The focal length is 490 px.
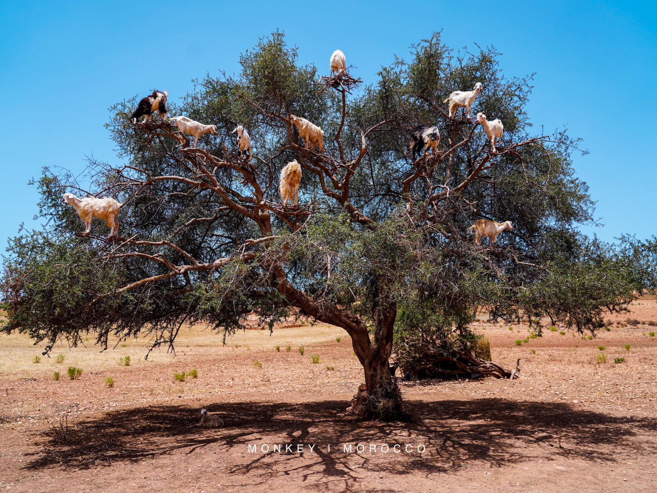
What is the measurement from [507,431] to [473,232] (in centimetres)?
404

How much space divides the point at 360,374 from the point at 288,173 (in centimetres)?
1198

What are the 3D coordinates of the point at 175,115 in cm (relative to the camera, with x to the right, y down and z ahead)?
(-356, -306, 1157)

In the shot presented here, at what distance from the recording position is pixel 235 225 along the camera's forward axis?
1220 centimetres

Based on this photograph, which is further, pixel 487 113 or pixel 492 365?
pixel 492 365

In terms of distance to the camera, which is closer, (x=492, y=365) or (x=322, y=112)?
(x=322, y=112)

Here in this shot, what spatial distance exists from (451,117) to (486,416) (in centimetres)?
679

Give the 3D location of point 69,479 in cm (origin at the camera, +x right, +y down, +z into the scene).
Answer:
(-382, 344, 738)

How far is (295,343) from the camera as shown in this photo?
3338cm

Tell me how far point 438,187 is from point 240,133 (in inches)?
211

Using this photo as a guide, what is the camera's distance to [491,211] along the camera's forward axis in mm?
11102

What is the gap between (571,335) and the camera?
3123 centimetres

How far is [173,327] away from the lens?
10.7m

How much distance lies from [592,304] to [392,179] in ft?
18.3

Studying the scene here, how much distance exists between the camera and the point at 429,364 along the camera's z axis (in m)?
16.1

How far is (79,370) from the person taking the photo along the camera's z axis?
18.6 metres

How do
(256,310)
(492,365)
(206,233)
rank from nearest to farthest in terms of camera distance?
1. (256,310)
2. (206,233)
3. (492,365)

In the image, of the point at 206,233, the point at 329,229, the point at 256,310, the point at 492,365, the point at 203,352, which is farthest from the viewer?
the point at 203,352

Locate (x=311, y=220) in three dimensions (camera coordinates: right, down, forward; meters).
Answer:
(-0.28, -0.43, 8.21)

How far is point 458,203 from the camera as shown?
895 cm

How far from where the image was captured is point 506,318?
9096mm

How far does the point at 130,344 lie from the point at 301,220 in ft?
92.8

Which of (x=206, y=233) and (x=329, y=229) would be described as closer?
(x=329, y=229)
